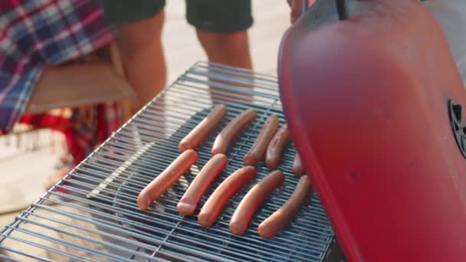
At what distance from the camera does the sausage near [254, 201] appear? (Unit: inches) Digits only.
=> 57.4
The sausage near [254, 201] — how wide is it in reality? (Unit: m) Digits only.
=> 0.026
